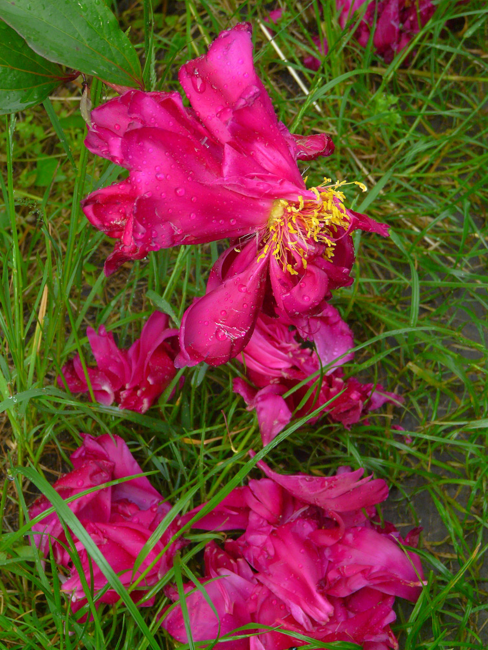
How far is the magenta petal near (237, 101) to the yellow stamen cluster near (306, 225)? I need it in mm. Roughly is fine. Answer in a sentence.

I'd say 60 mm.

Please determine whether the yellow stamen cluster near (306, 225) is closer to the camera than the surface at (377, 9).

Yes

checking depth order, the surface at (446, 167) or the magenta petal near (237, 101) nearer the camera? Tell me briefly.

the magenta petal near (237, 101)

